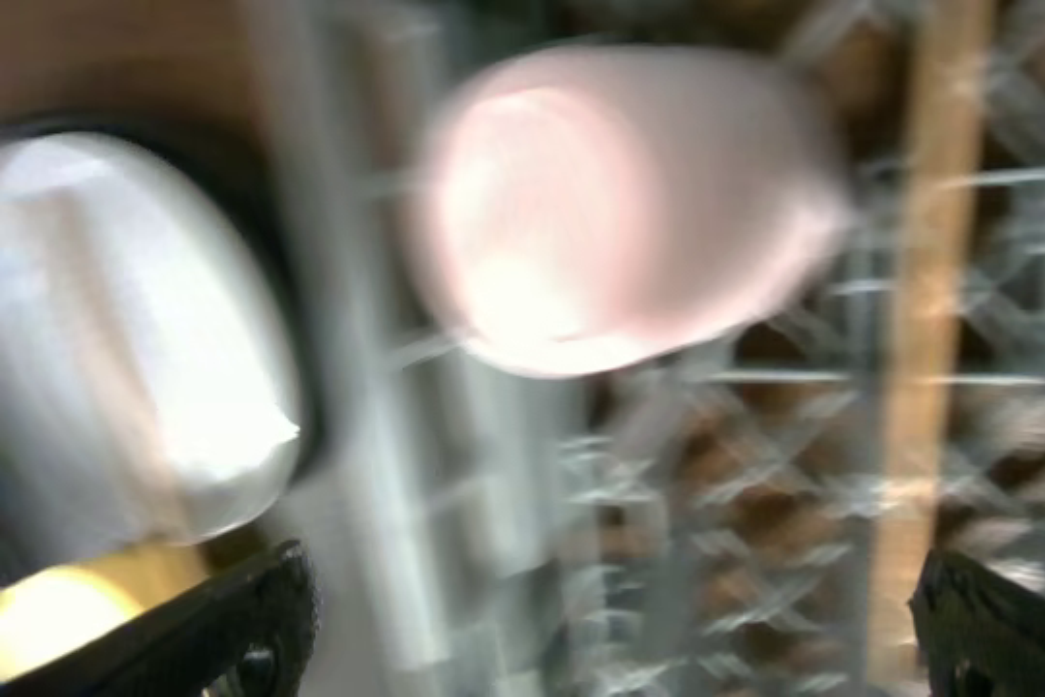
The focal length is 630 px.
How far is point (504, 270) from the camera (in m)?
0.117
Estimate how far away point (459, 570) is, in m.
0.164
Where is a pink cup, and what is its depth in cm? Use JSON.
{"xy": [629, 210], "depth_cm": 10.2}
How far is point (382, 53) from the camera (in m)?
0.136
